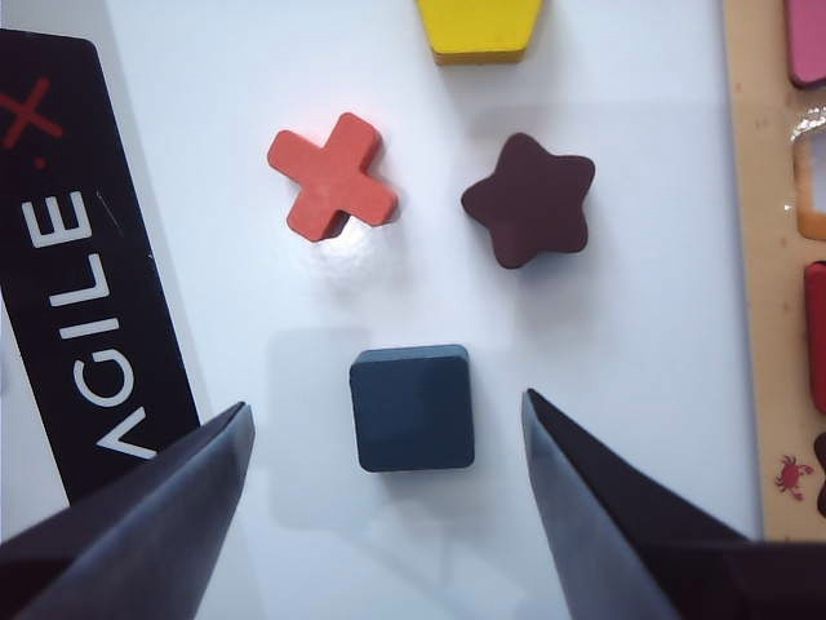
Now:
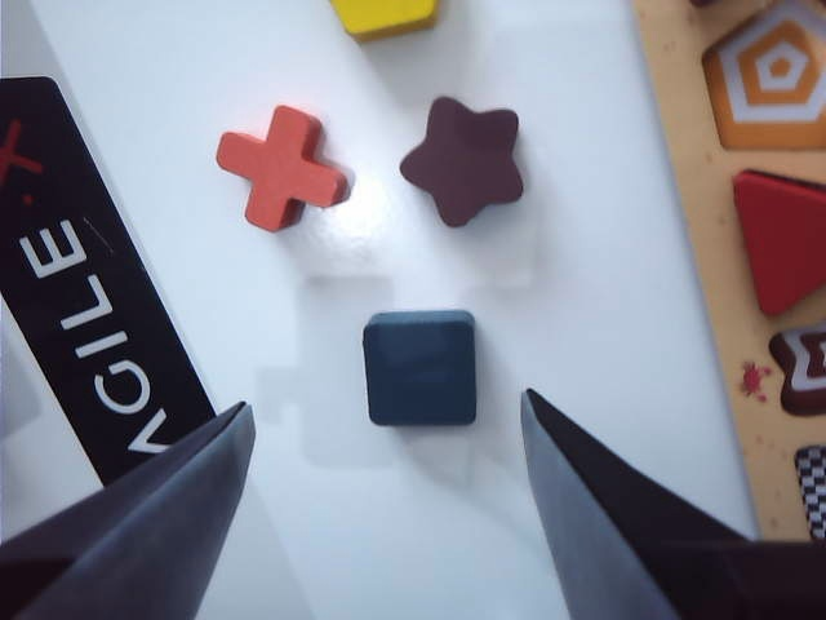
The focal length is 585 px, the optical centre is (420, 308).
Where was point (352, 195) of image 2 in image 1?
[401, 218]
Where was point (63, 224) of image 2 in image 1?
[73, 195]
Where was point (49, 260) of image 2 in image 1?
[50, 230]
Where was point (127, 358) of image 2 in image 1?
[114, 347]
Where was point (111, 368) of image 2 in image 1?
[95, 355]
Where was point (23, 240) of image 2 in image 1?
[26, 206]
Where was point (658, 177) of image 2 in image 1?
[724, 253]
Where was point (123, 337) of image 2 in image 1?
[114, 324]
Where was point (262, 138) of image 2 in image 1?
[319, 144]
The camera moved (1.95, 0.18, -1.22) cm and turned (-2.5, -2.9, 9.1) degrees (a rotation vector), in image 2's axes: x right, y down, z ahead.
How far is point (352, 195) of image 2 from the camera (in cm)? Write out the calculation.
Same point in image 1: (401, 218)
Lens distortion: small
With the camera's turn undone = (401, 218) rotated by (2.5, 2.9, -9.1) degrees = (414, 194)
Shift in x = 414 − 352 = 62 px
Pixels from centre = 414 − 420 = -6 px
Depth = (focal length × move right − pixels from centre × move ahead) / shift = (585 × 1.95 − (-6) × (-1.22)) / 62 = (1140.75 − 7.32) / 62 = 1133.43 / 62 = 18.3 cm
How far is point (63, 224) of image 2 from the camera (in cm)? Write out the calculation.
Same point in image 1: (73, 195)
Lens distortion: small
With the camera's turn undone = (73, 195) rotated by (2.5, 2.9, -9.1) degrees = (94, 225)
Shift in x = 94 − 63 = 31 px
Pixels from centre = 94 − 420 = -326 px
Depth = (focal length × move right − pixels from centre × move ahead) / shift = (585 × 1.95 − (-326) × (-1.22)) / 31 = (1140.75 − 397.72) / 31 = 743.03 / 31 = 24.0 cm
